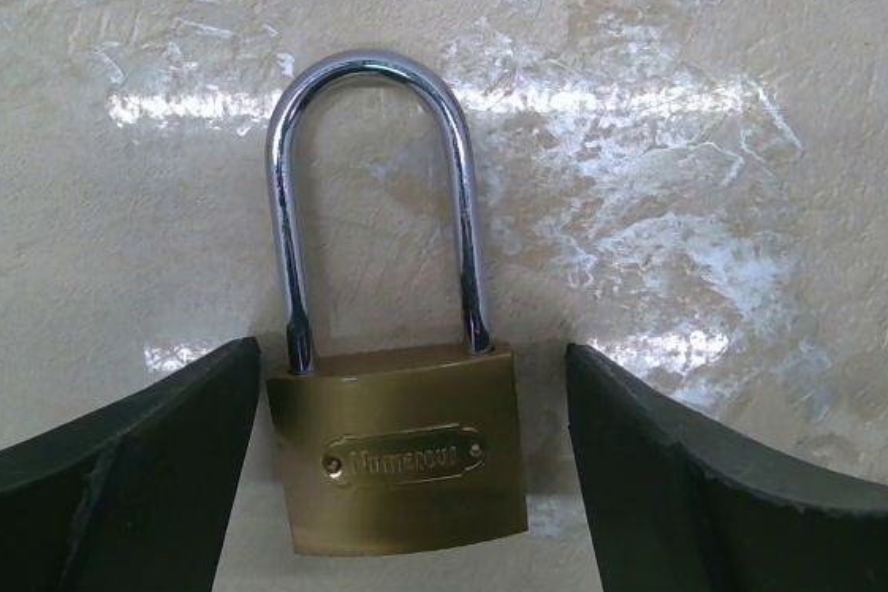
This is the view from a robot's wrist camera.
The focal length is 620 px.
Prompt: How far does the brass padlock at pixel (399,445) lie from the point of view of this shot? I need it in inches. Digits only.
Response: 5.5

Prompt: will need to grip the brass padlock at pixel (399,445), how wide is it
I need it in inches. Digits only.
Response: 1.8

Prompt: How long does the brass padlock at pixel (399,445) measure from end to end? I need it in inches. Digits only.
Response: 4.5

